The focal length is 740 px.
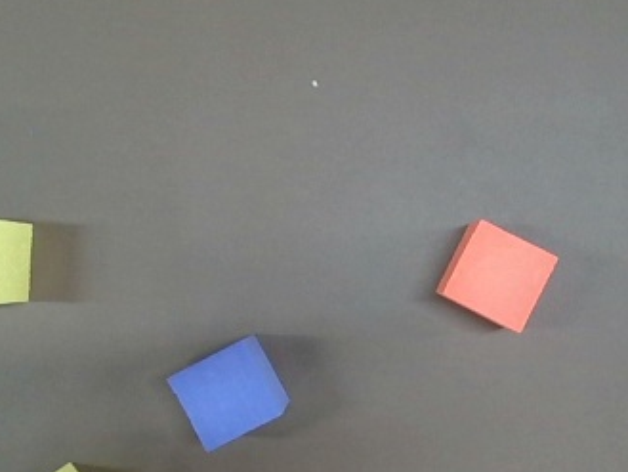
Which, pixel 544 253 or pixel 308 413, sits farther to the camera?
pixel 308 413

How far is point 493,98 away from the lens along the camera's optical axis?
0.570 m

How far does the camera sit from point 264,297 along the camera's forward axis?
579 millimetres

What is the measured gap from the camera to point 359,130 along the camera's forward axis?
22.77 inches

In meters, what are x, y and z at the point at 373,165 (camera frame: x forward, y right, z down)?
(0.576, 0.046, -0.054)

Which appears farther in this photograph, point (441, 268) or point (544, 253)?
point (441, 268)

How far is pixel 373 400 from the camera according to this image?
0.568 m

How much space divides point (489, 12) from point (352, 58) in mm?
111

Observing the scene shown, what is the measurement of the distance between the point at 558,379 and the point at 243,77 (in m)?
0.337

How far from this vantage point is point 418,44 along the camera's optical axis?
0.577 meters

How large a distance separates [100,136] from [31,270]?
0.117 meters

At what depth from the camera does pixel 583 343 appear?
21.84 inches

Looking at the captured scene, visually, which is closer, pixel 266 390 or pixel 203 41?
pixel 266 390

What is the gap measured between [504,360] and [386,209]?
14.9 cm

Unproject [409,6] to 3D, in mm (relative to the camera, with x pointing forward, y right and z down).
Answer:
(579, 74, -174)

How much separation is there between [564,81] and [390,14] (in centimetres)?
14.3

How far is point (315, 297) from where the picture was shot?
1.889 ft

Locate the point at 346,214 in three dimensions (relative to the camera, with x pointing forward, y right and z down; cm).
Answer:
(57.6, 2.6, -1.5)

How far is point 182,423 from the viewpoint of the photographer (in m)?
0.581

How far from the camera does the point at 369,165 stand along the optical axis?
577 millimetres
